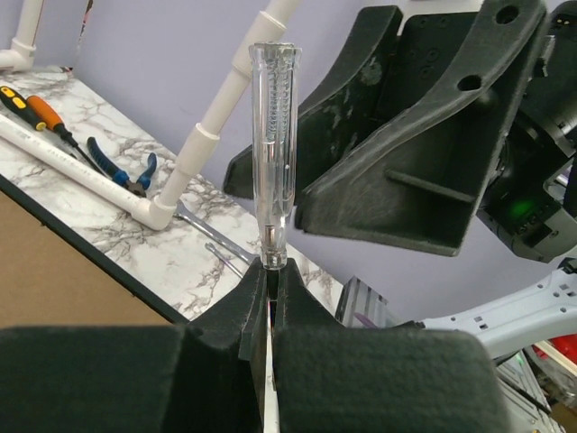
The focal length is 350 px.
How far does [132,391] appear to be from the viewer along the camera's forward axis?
3.0 centimetres

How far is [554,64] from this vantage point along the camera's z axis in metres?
0.191

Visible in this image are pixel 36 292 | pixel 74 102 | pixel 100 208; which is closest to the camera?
pixel 36 292

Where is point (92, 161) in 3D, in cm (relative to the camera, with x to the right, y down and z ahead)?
(-31.2, -9.4, 55.0)

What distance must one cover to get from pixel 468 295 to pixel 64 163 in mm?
733

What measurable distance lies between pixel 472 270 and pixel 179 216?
1.807ft

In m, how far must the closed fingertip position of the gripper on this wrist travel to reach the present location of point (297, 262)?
0.536

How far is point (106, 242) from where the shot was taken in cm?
45.2

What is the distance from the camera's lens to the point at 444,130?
5.38 inches

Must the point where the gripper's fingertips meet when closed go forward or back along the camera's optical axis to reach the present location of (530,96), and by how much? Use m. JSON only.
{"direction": "forward", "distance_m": 0.049}

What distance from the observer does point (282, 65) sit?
0.090 metres

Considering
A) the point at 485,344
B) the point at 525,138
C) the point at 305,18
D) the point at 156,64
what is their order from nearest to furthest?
1. the point at 525,138
2. the point at 485,344
3. the point at 305,18
4. the point at 156,64

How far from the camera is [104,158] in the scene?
54.5 centimetres

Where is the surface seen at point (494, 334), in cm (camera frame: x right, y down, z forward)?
(22.4, 12.5, 38.7)

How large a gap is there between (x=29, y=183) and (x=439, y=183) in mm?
501

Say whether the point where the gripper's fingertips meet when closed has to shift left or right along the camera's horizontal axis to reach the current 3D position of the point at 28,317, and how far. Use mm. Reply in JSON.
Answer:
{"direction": "left", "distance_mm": 236}

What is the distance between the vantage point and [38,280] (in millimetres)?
352

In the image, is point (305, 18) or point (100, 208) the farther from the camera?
point (305, 18)

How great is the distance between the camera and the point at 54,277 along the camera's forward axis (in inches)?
14.35

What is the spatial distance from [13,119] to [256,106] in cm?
59.5

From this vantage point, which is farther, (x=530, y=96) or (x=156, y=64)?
(x=156, y=64)

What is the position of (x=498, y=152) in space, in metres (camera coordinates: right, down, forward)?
(0.081, -0.027, 0.138)

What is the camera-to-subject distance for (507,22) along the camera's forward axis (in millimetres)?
130

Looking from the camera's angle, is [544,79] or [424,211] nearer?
[424,211]

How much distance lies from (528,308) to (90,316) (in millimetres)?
475

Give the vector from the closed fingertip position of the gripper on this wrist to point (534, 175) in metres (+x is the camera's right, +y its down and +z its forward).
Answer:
(0.169, -0.049, 0.085)

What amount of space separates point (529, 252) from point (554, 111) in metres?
0.104
